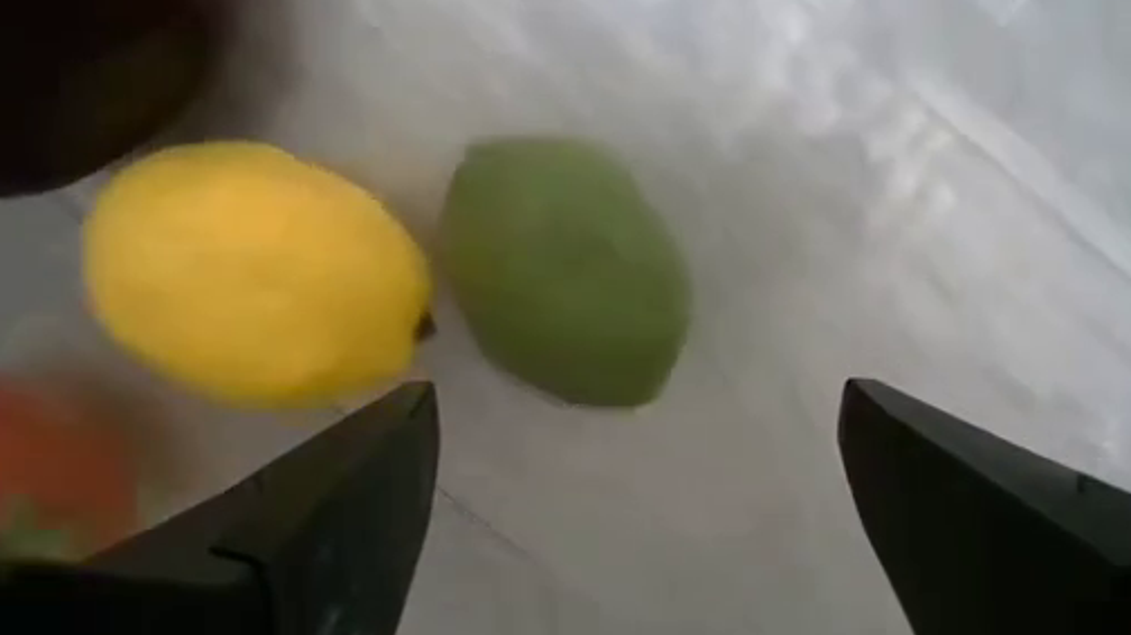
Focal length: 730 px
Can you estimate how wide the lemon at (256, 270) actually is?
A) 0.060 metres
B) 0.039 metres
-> A) 0.060 metres
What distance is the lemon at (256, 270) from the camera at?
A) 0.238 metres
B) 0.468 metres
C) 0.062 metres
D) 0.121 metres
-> D) 0.121 metres
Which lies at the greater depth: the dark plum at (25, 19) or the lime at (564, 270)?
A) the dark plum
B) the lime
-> B) the lime
